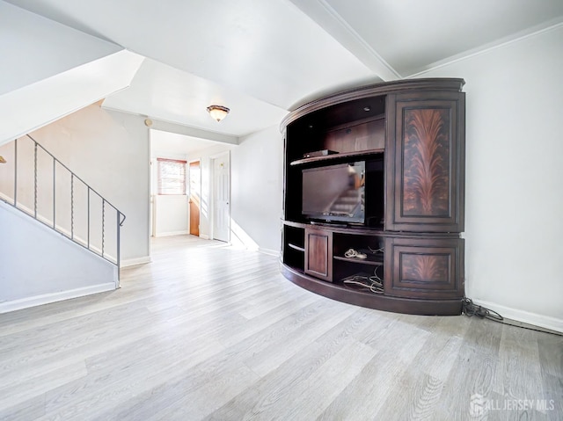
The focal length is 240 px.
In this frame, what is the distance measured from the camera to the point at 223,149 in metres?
6.03

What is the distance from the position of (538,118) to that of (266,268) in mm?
3398

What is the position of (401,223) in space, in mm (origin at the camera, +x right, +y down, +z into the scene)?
(1129, 124, 2264)

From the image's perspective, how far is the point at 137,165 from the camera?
13.2 ft

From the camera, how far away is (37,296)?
238 centimetres

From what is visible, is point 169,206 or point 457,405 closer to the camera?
point 457,405

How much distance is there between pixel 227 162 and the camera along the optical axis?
5.99 metres

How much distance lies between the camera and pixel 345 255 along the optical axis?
267cm

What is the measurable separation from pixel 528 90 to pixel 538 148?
50 cm

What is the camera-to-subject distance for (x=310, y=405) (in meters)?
1.23

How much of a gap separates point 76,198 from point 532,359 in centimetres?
512

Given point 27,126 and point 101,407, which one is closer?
point 101,407

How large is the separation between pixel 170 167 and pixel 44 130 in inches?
160

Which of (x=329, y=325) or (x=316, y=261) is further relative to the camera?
(x=316, y=261)

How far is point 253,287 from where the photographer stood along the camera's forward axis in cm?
292

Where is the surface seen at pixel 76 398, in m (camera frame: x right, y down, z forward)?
(-1.07, 0.98, 1.26)

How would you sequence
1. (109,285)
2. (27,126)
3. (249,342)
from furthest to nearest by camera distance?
1. (109,285)
2. (27,126)
3. (249,342)

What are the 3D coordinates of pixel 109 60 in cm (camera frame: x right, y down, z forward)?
(-154, -134, 215)

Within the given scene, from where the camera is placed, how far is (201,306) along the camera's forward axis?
93.9 inches

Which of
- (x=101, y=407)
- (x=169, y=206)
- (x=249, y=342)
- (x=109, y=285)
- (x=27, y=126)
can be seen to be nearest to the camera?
(x=101, y=407)

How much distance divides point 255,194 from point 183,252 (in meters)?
1.88

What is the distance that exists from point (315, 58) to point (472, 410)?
9.00 ft

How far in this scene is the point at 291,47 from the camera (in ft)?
6.92
